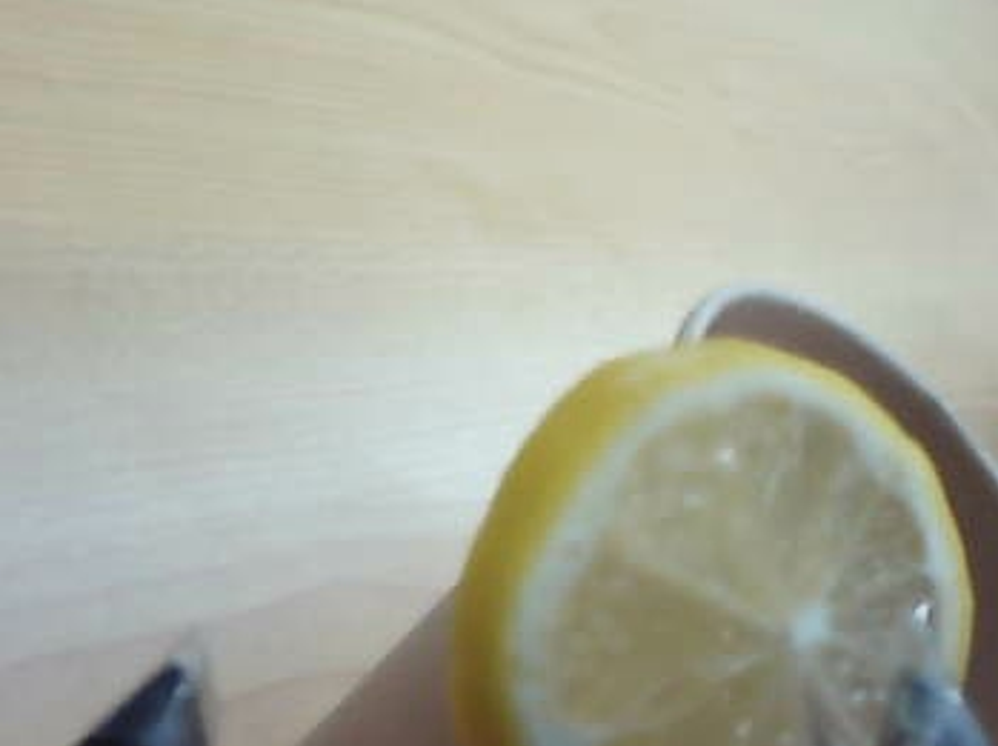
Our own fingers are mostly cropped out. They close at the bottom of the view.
Prompt: Would the tool's pointing direction hit within 1.3in of the lemon slice near (710, 630)? Yes or no?
Response: Yes

